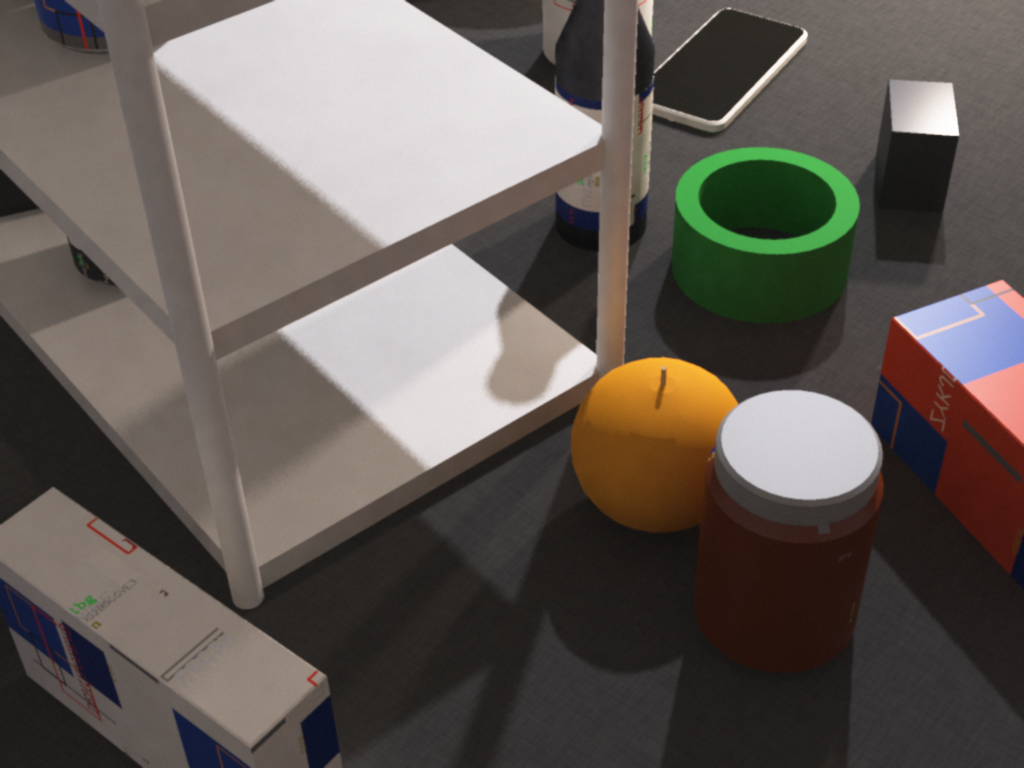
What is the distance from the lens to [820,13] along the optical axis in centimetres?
108.8

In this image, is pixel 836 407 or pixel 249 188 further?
pixel 249 188

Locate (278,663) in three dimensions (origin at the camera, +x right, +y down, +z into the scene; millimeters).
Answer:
(-87, 104, 562)

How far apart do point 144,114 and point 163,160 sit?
0.066 feet

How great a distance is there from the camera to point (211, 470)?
2.083ft

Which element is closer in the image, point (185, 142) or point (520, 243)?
point (185, 142)

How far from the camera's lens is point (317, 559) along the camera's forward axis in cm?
71.7

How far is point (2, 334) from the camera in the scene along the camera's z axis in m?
0.84

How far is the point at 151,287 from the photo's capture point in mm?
620

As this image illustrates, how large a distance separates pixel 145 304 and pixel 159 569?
110 mm

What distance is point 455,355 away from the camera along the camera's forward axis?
0.80 meters

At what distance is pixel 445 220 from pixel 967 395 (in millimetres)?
250

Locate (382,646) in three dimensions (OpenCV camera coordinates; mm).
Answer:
(-58, 117, 679)

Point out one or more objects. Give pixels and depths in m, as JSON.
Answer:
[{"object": "block", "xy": [916, 145], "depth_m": 0.880}, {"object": "jar", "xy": [787, 530], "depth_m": 0.600}]

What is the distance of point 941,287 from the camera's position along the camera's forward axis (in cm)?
85.7

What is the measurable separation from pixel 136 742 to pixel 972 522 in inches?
15.41

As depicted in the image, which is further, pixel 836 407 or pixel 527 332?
pixel 527 332

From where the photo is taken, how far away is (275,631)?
0.69m
